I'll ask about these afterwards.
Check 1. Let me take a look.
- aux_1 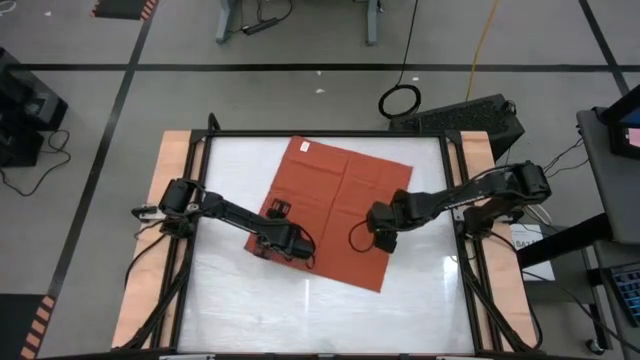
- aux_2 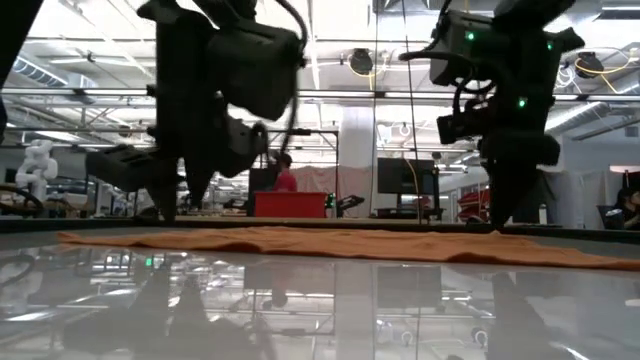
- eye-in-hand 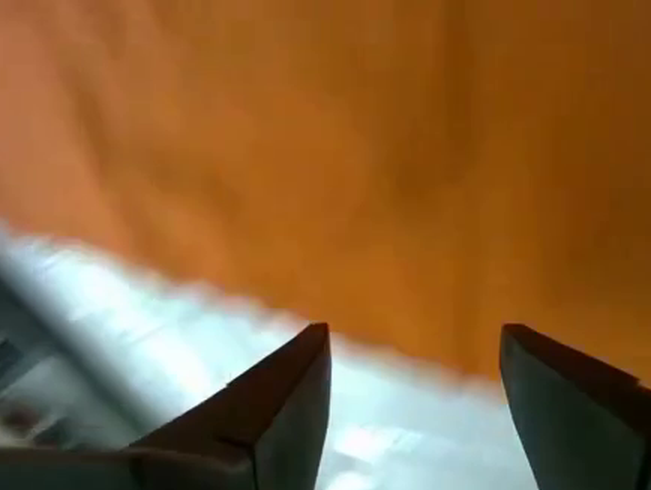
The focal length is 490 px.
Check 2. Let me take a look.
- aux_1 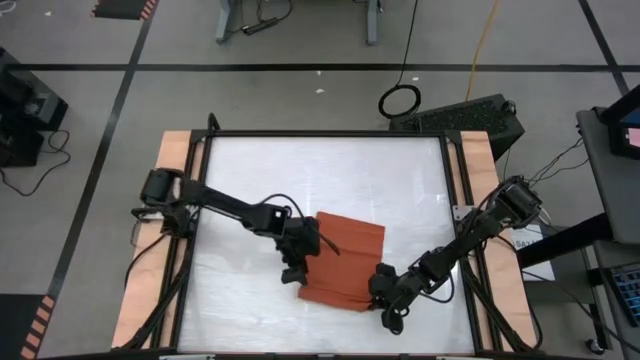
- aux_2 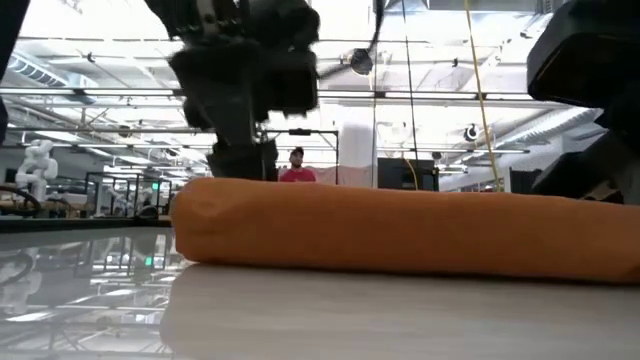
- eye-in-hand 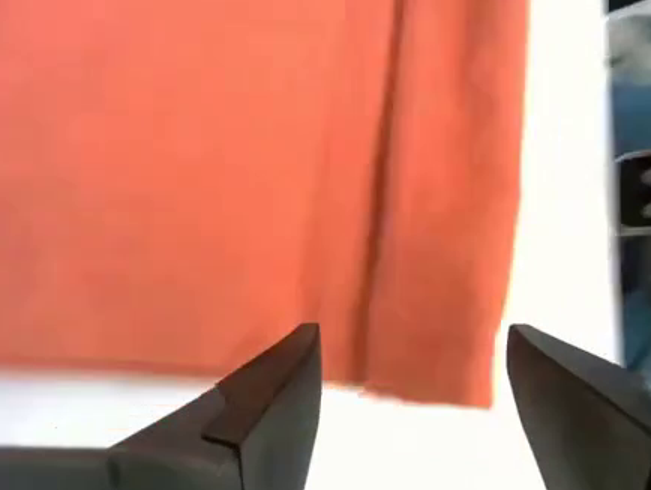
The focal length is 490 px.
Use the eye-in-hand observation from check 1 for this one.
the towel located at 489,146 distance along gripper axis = 0.021m
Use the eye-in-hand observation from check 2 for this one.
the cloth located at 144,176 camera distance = 0.129m
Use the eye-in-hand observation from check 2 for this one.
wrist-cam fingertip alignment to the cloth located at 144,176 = left by 0.071m, then up by 0.035m
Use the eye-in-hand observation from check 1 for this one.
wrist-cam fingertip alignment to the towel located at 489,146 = right by 0.017m, then up by 0.044m
